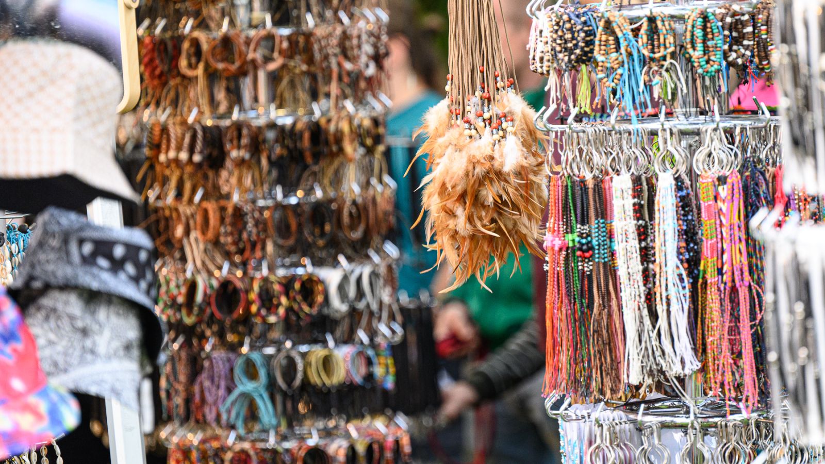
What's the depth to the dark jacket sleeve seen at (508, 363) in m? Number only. 3.06
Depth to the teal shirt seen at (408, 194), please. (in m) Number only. 3.10
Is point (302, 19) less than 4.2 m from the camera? Yes.
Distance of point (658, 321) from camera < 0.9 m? No.
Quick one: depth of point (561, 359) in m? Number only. 2.03
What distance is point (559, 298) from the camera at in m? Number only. 2.03
